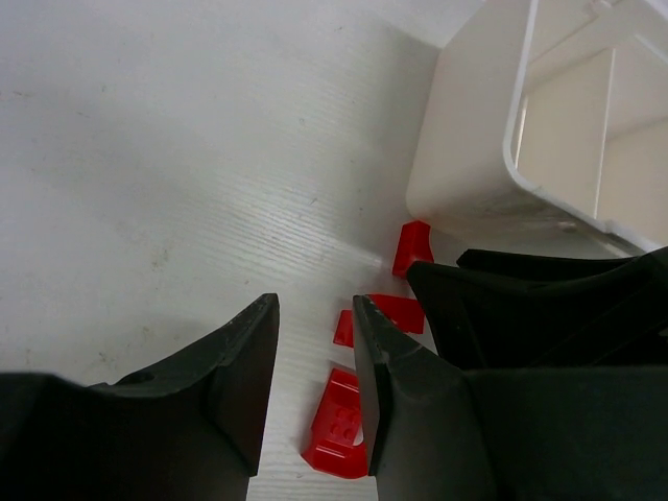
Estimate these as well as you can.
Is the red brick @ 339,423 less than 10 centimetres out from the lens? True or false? False.
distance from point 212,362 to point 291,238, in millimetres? Roughly 138 millimetres.
